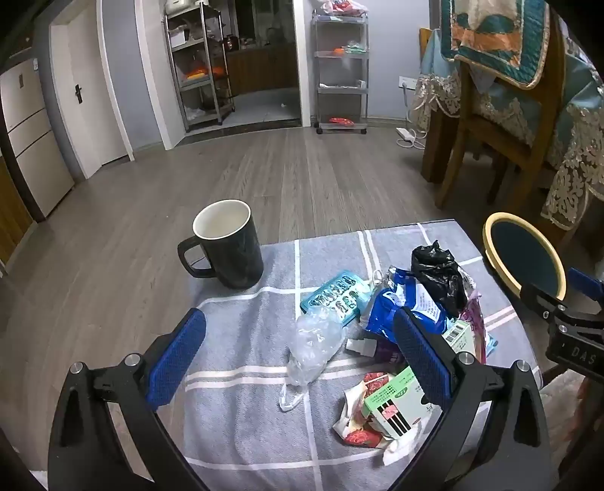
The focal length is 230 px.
Q1. How far away from the viewer does the point at <377, 155> sit?
A1. 116.1 cm.

Q2. Of the point at <212, 265> and the point at <290, 106>, which lies nearer to the camera?
A2. The point at <212, 265>.

Q3. Can you tell me which is farther away, the point at <213, 328> or the point at <229, 158>?
A3. The point at <229, 158>.

Q4. Need depth of the point at <139, 192> from the camera.
A4. 110.2 cm.

Q5. Would the point at <396, 189> be more than 200 cm from the camera in this shot? (Y/N)
A5. N.

Q6. What's the 3D distance the point at <213, 328> to the point at <290, 106>?
A6. 235.9 cm.

